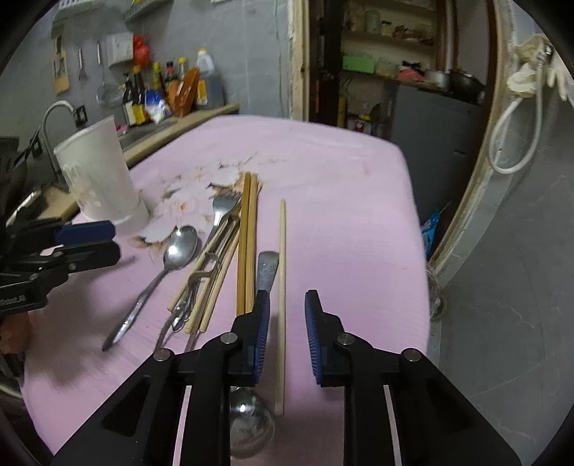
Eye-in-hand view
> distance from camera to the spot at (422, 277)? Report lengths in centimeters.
15.8 cm
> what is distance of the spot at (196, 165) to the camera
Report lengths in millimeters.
320 mm
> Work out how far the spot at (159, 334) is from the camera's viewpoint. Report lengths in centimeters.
13.2 cm
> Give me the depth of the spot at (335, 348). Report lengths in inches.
3.0 in
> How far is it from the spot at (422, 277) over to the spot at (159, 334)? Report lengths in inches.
8.4 in
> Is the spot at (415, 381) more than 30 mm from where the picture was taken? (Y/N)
Y
